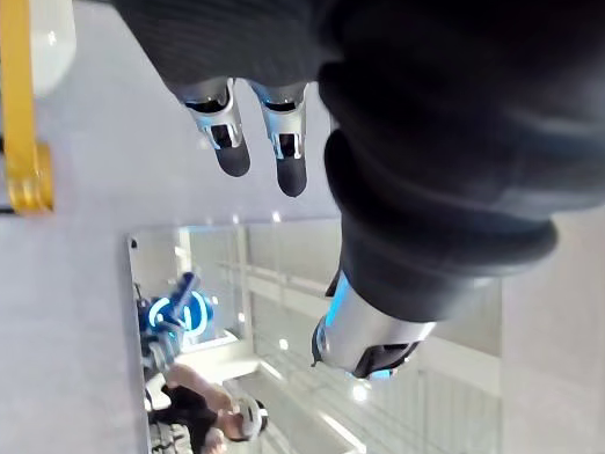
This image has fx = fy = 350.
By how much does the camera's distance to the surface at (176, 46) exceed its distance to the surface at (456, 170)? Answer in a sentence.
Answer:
The gap is 0.9 inches.
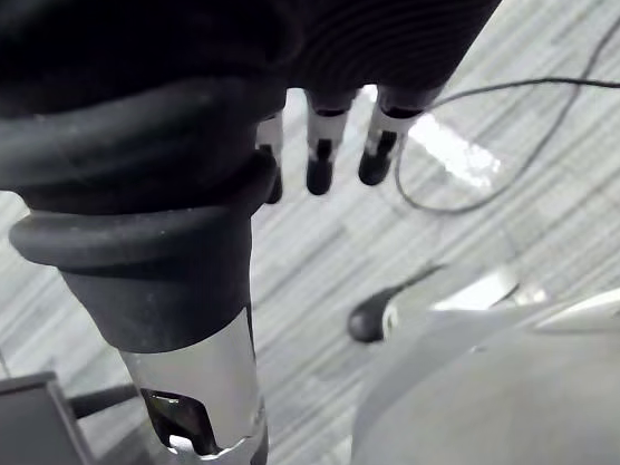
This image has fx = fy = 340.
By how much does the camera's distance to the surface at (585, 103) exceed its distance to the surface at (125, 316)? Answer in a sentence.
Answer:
The gap is 18.5 inches.
